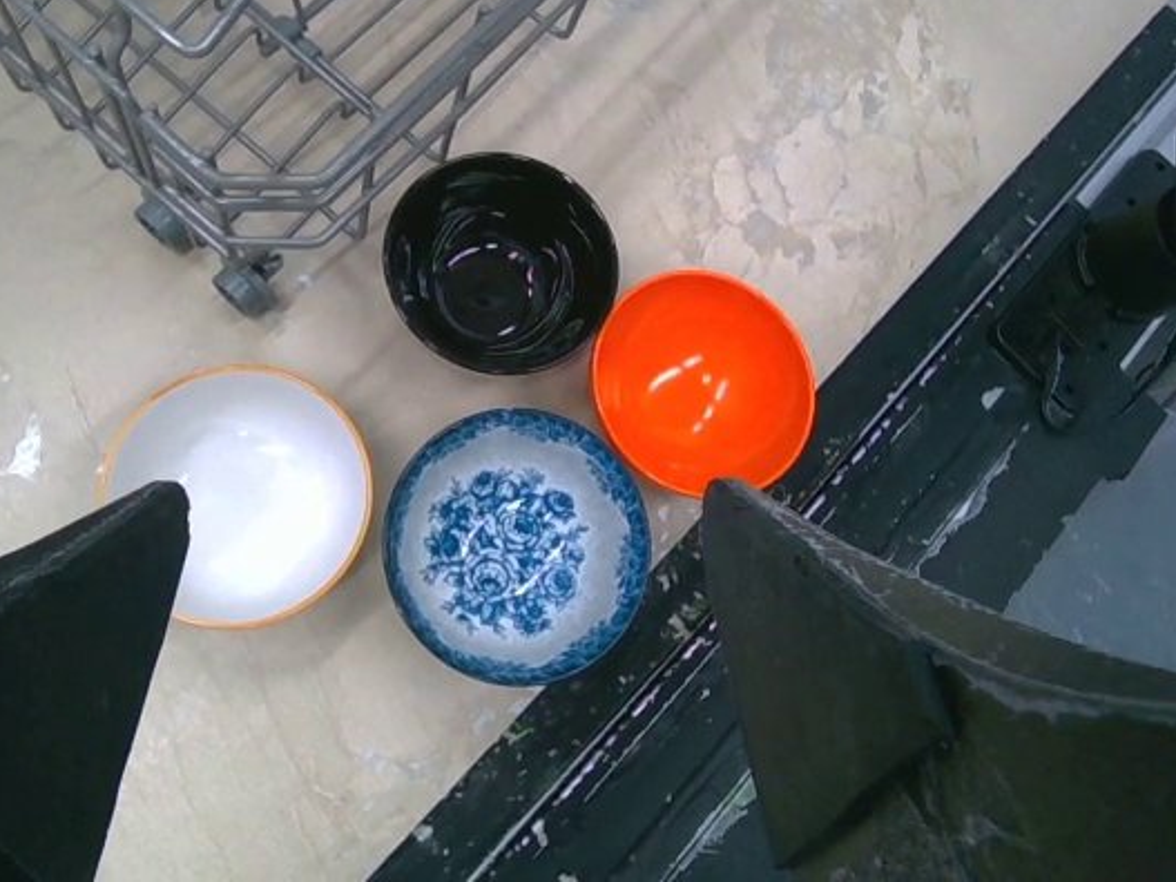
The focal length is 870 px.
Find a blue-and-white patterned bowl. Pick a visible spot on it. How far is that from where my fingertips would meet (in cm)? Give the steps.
Where the fingertips would meet: pixel (442, 499), depth ≈ 14.8 cm
Blue-and-white patterned bowl: pixel (516, 523), depth ≈ 42.6 cm
Forward = object depth − fingertip depth = 42.6 − 14.8 = 27.8 cm
Right of the fingertips ≈ 2.1 cm
Down from the fingertips ≈ 5.8 cm
Straight-line distance = √(forward² + right² + down²) = √(27.8² + 2.1² + 5.8²) = 28.5 cm
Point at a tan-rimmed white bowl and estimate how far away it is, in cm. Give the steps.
Pixel: (268, 458)
Opposite edges: (176, 379), (313, 599)
Apparent size = √((313 − 176)² + (599 − 379)²) = 259 px
True size ≈ 11.2 cm
Distance from the camera = focal length × true size ÷ apparent size = 870 × 11.2 ÷ 259 = 37.6 cm
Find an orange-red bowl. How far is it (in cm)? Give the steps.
Pixel: (706, 385)
Opposite edges: (593, 398), (812, 364)
Apparent size = √((812 − 593)² + (398 − 364)²) = 222 px
True size ≈ 11.1 cm
Distance from the camera = focal length × true size ÷ apparent size = 870 × 11.1 ÷ 222 = 43.5 cm
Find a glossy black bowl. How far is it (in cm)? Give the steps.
Pixel: (503, 255)
Opposite edges: (384, 264), (617, 264)
Apparent size = 617 − 384 = 233 px
True size ≈ 11.1 cm
Distance from the camera = focal length × true size ÷ apparent size = 870 × 11.1 ÷ 233 = 41.4 cm
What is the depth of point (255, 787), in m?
0.384
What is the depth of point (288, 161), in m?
0.458
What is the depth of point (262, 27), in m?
0.475
